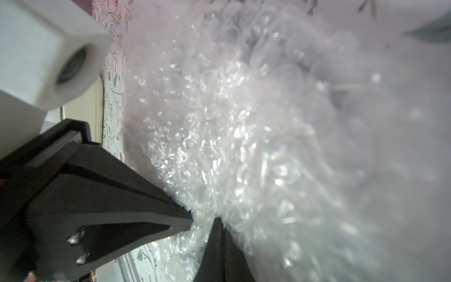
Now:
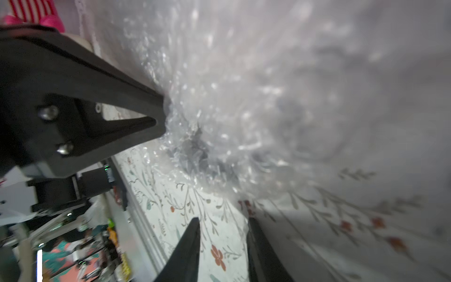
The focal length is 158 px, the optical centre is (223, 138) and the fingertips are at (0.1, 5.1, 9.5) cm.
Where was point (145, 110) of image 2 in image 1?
[167, 221]
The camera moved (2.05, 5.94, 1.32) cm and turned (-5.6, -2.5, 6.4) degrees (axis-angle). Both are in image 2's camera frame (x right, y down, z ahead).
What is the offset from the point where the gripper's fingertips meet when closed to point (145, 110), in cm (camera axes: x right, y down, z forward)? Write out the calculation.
Same point in image 1: (167, 221)
Lens distortion: small
Corrected for the turn = (167, 221) rotated by (5.6, 2.5, -6.4) degrees = (185, 206)
Shift in y = 206 - 110 = 96 px
Pixels from centre = 206 - 138 = 68 px
Depth = (focal length × move down - pixels from centre × move ahead) / shift = (158 × 5.94 - 68 × 1.32) / 96 = (938.52 - 89.76) / 96 = 848.76 / 96 = 8.8 cm
Right of the camera = (x - centre x) × depth / focal length = (145 - 223) × 8.8 / 158 = -4.3 cm
Down from the camera = (y - centre y) × depth / focal length = (110 - 138) × 8.8 / 158 = -1.6 cm
From the fingertips = (right, down, depth) - fingertips = (-4.3, -1.6, 8.8) - (0.1, 5.1, 9.5) = (-4.4, -6.7, -0.7) cm
Between the fingers? no
